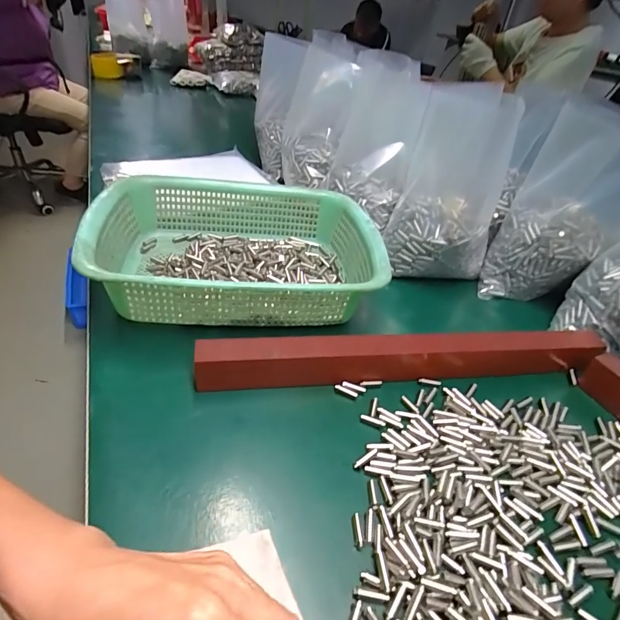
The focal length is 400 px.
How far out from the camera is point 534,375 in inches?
16.21

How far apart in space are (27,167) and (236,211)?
6.923 ft

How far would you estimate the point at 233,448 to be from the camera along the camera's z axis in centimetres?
30.8

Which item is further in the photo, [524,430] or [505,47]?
[505,47]

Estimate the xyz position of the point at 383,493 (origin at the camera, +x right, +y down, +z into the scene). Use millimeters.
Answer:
(53, 132, 286)

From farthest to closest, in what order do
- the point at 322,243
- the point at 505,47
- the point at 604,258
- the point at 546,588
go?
1. the point at 505,47
2. the point at 322,243
3. the point at 604,258
4. the point at 546,588

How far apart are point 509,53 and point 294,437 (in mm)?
1510

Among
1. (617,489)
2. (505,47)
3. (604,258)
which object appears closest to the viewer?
(617,489)

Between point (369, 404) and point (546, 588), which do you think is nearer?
point (546, 588)

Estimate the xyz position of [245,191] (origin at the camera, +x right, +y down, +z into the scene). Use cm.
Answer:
(-8.2, -15.1, 50.6)

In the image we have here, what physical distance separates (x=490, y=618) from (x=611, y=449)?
19.5 centimetres

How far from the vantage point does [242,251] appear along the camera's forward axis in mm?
456

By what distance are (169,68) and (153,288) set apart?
4.377ft

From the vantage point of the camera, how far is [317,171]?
629 mm

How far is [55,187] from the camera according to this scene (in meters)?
2.135

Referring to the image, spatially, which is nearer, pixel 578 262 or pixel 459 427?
pixel 459 427

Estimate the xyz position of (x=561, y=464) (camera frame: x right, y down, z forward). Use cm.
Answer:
(20.0, 12.3, 31.6)

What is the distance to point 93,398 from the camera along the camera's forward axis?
12.45 inches

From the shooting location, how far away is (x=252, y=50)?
4.212 feet

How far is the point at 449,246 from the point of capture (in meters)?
0.469

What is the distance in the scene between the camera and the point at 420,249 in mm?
487

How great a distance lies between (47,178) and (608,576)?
2.562m

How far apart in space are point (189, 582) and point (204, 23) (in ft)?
5.737
